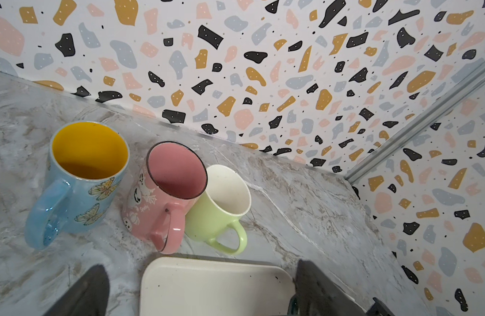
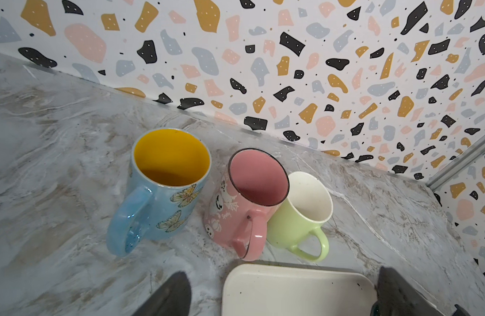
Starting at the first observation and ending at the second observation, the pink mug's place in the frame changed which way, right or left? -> right
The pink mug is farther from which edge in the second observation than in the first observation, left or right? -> left
